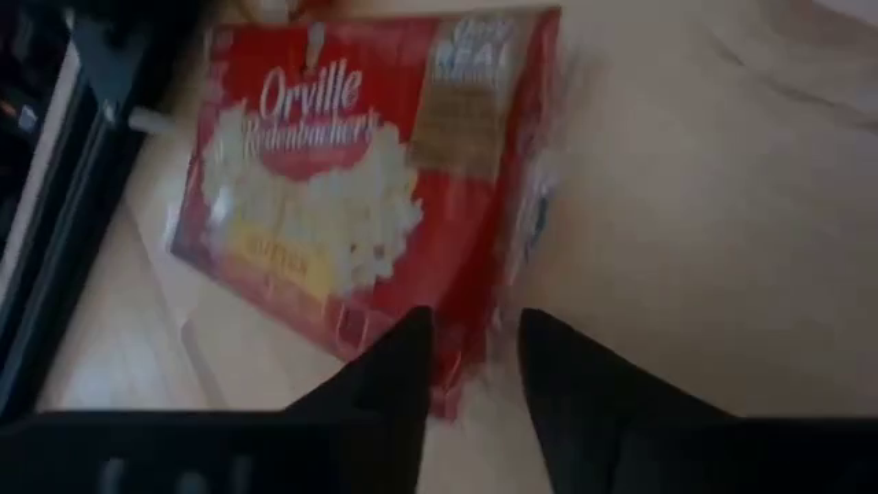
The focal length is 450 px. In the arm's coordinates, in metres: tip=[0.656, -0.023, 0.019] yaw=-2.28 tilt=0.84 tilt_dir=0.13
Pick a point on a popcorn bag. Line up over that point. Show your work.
Popcorn bag: at (373, 117)
Where the gripper would land: (485, 328)
Error right in the image: about -0.025 m
Error up in the image: about 0.059 m
Image right, in the arm's axes = (cos(yaw), sin(yaw)) = (cos(-2.28), sin(-2.28)) = (-0.651, -0.759)
Image up, in the arm's axes = (-sin(yaw), cos(yaw)) = (0.759, -0.651)
Move = error right * image right + error up * image up = -0.025 * (-0.651, -0.759) + 0.059 * (0.759, -0.651) = (0.061, -0.019) m
Target = tip + move = (0.656, -0.023) + (0.061, -0.019) = (0.717, -0.042) m
Length of the move = sqrt(0.061^2 + (-0.019)^2) = 0.064 m
Lined up to begin with (within 0.02 m)? 0.064 >= 0.02, so no
